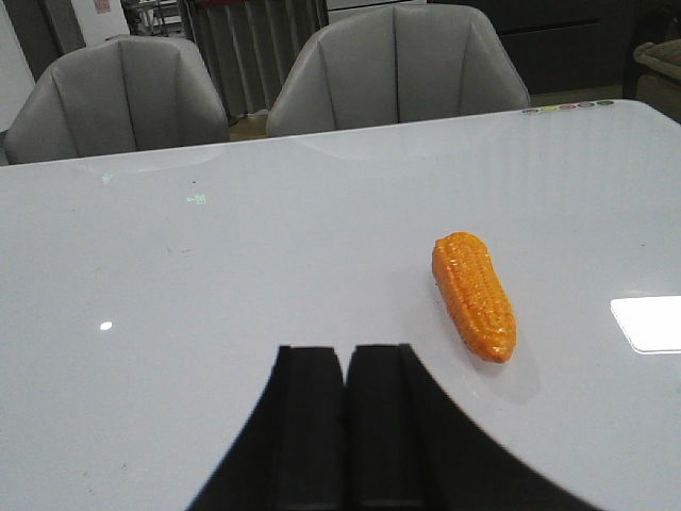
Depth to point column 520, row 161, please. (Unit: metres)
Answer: 0.661 metres
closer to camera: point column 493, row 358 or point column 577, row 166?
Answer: point column 493, row 358
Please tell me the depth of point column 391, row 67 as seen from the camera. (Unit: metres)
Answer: 1.033 metres
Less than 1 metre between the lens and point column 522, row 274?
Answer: yes
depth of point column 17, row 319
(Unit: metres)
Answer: 0.494 metres
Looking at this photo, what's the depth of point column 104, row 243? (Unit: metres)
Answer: 0.618 metres
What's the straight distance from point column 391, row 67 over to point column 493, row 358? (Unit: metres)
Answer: 0.809 metres
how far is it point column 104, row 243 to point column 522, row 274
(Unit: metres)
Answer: 0.464 metres
